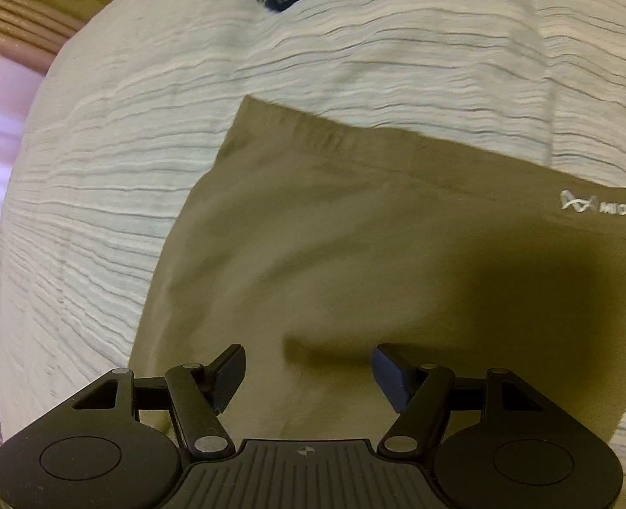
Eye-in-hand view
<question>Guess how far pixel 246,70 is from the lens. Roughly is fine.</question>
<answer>~26 centimetres.</answer>
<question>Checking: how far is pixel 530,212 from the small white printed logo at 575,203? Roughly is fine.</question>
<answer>~3 centimetres.</answer>
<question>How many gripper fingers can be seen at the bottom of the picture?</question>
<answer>There are two gripper fingers.</answer>
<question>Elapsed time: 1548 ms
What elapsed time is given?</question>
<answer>The elapsed time given is 1548 ms.</answer>
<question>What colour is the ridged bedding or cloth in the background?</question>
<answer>The ridged cloth is white.</answer>
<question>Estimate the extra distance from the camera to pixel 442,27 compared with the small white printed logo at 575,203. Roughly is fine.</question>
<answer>~5 centimetres.</answer>
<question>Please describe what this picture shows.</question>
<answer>A black two-fingered gripper is held above an olive-brown piece of fabric with a pale printed logo, lying on a wrinkled, textured cloth.</answer>
